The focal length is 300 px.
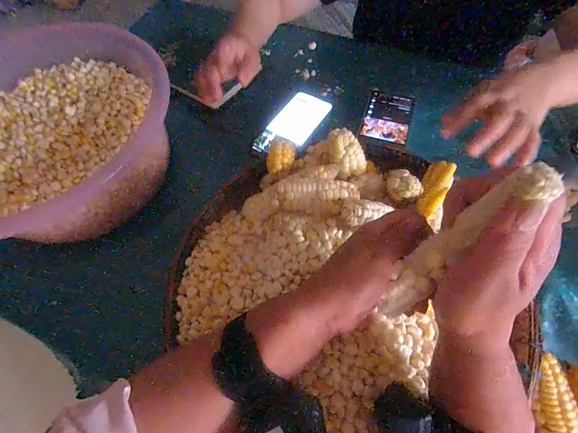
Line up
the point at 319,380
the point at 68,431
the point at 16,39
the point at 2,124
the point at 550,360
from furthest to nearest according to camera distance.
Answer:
the point at 16,39 > the point at 2,124 > the point at 550,360 > the point at 319,380 > the point at 68,431

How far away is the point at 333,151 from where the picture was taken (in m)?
0.343

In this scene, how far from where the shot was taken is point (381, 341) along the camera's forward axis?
270 millimetres

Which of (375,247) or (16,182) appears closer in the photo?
(375,247)

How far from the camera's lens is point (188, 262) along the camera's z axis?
0.344 meters

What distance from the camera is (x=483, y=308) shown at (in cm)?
16.8

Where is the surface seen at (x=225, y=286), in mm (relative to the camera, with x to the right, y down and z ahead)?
(-68, 75, 318)

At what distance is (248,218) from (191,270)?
3.62 inches

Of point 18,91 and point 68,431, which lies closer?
point 68,431

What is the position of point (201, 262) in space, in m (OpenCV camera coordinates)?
(-0.100, 0.052, 0.339)

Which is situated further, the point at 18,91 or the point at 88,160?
the point at 18,91

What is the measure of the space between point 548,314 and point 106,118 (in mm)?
615

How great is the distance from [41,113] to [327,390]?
516 mm

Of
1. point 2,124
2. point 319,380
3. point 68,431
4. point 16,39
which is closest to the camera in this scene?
point 68,431

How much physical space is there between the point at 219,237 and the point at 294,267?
4.31 inches

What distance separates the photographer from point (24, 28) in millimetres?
558

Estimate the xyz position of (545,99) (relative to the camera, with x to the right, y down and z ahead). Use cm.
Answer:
(28.3, -12.9, 32.7)

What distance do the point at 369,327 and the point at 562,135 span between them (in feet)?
1.529

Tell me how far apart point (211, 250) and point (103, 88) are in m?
0.300

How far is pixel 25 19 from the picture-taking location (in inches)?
21.58

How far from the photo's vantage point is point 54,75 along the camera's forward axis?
0.451 metres

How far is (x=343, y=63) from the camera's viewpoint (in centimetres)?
56.9

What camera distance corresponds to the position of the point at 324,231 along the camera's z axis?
324mm
